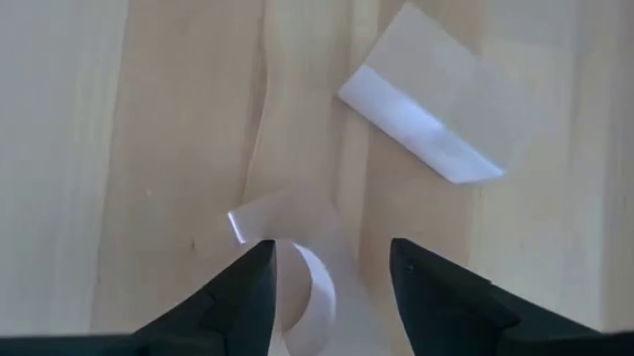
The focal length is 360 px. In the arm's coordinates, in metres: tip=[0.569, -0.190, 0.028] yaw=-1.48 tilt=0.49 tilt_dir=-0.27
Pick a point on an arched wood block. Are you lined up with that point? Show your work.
Arched wood block: pixel (305, 296)
Spot straight below the gripper: (321, 255)
Error right in the picture ~ -0.002 m
Error up in the picture ~ -0.017 m
Picture right, in the arm's axes = (cos(yaw), sin(yaw)) = (cos(-1.48), sin(-1.48)) = (0.091, -0.996)
Picture up, in the arm's axes = (-sin(yaw), cos(yaw)) = (0.996, 0.091)
Move = error right * picture right + error up * picture up = -0.002 * (0.091, -0.996) + (-0.017) * (0.996, 0.091) = (-0.017, 0.000) m
New position = tip + move = (0.569, -0.190) + (-0.017, 0.000) = (0.552, -0.190) m
Distance to move = sqrt((-0.017)**2 + 0.000**2) = 0.017 m
Lined up (within 0.02 m)? 0.017 < 0.02, so yes
